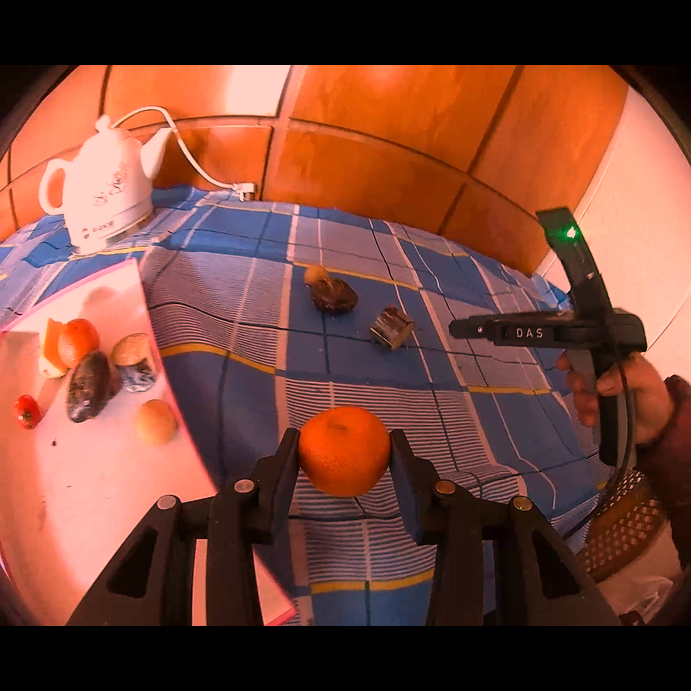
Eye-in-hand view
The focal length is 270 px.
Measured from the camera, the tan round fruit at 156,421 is 11.9 cm away.
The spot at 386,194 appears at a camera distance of 44.2 cm.
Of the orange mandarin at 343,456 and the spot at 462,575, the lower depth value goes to the spot at 462,575.
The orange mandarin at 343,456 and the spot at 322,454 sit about 0.9 cm from each other.
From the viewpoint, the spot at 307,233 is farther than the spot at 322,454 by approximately 24.4 cm.
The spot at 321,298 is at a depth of 23.7 cm.
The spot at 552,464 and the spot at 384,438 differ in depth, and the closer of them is the spot at 384,438.
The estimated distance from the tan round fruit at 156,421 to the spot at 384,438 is 12.2 cm.
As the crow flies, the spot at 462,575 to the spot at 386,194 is 56.1 cm.
